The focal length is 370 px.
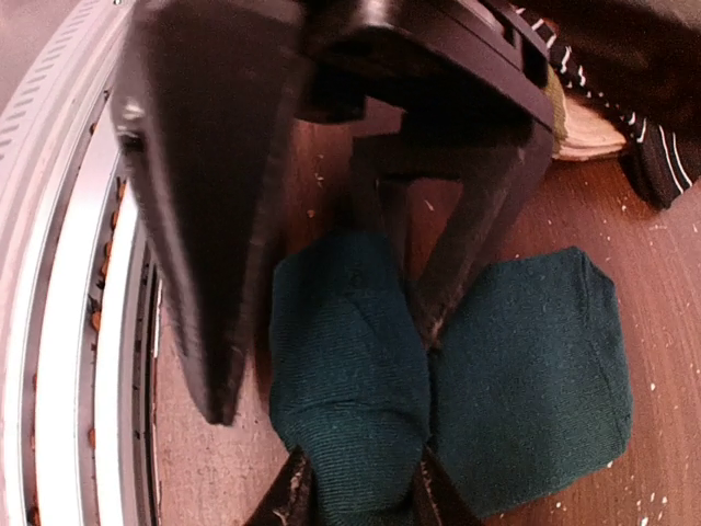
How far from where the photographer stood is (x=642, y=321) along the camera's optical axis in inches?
5.27

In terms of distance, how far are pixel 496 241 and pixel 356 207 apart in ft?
0.170

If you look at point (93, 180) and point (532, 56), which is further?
point (93, 180)

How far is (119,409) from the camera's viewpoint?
0.334 ft

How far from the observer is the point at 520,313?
4.88 inches

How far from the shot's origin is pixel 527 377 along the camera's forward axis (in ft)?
0.375

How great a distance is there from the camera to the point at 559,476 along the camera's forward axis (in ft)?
0.323

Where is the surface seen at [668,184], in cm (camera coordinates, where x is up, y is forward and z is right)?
(4.3, 15.6, 17.8)

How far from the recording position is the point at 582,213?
0.154m

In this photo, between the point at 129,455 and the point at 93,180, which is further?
the point at 93,180

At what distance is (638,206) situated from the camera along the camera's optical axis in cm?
16.2

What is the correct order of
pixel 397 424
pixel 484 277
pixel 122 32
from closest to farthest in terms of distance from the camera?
1. pixel 397 424
2. pixel 484 277
3. pixel 122 32

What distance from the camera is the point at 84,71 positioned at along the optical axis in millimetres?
164

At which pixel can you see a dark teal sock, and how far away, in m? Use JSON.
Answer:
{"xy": [515, 363], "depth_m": 0.116}

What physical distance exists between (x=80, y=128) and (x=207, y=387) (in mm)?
166

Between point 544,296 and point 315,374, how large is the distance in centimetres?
9.3

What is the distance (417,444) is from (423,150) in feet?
0.259

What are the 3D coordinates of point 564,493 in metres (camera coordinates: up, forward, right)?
(-0.085, 0.103, 0.077)
